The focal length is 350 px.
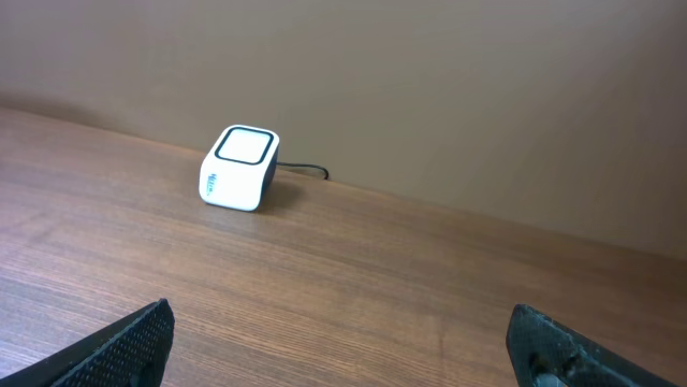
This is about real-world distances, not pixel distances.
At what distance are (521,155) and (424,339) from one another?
0.37 metres

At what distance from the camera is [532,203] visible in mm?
596

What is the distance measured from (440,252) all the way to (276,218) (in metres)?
0.23

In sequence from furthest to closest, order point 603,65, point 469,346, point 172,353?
point 603,65, point 469,346, point 172,353

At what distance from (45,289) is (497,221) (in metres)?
0.62

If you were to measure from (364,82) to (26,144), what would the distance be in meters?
0.57

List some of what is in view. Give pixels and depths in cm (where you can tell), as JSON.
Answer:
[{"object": "scanner", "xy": [240, 168], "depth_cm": 48.2}, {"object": "black cable", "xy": [309, 166]}, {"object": "plain wall", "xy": [430, 97], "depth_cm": 55.6}]

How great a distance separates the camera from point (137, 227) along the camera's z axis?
422 millimetres

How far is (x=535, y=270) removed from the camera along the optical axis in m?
0.48

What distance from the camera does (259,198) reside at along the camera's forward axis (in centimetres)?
48.7

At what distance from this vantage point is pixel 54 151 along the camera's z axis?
570 mm

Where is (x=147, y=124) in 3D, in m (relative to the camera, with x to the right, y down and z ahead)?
(-0.374, -0.132, 0.673)

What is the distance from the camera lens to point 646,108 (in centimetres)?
50.5

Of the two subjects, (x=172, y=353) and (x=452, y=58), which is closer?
(x=172, y=353)

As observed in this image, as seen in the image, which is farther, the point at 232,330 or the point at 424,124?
the point at 424,124

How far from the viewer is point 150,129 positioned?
2.219 ft

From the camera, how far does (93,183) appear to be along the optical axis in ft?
1.64

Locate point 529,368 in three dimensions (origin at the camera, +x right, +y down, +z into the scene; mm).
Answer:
(46, 43, 84)
